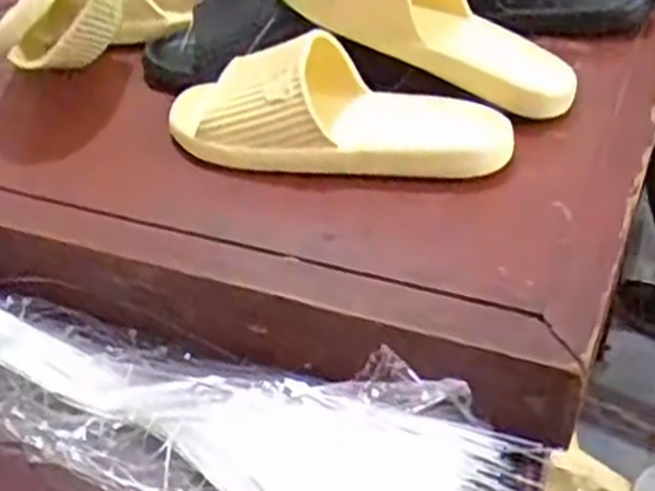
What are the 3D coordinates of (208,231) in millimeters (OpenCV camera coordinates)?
(-74, -9, 532)

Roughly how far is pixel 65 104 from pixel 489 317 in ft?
1.287

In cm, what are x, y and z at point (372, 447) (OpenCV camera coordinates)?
(2.4, 10.5, 44.3)

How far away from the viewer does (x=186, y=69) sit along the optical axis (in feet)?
2.224

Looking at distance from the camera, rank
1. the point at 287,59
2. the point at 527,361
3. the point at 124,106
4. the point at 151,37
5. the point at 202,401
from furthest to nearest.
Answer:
the point at 151,37 → the point at 124,106 → the point at 287,59 → the point at 202,401 → the point at 527,361

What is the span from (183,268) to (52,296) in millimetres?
112

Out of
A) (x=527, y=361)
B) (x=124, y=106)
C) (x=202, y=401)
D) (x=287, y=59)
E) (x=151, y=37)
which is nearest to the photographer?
(x=527, y=361)

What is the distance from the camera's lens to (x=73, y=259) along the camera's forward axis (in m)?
0.536

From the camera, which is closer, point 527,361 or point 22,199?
point 527,361

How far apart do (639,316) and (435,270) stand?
1261 mm

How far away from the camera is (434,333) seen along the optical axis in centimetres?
45.0

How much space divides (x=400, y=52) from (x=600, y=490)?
2.983 feet

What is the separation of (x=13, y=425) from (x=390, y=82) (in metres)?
0.349

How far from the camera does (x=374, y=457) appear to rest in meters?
0.441

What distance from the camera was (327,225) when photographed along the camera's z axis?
1.729ft

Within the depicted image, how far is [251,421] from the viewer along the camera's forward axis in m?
0.473

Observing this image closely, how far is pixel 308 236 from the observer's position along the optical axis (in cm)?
51.9

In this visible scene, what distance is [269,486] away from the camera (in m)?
0.448

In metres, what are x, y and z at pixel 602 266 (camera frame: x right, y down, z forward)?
(0.164, 0.013, 0.505)

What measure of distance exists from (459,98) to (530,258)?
16.0cm

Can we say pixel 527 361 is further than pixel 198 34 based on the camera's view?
No

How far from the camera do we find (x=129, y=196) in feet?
1.848

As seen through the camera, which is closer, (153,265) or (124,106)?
(153,265)
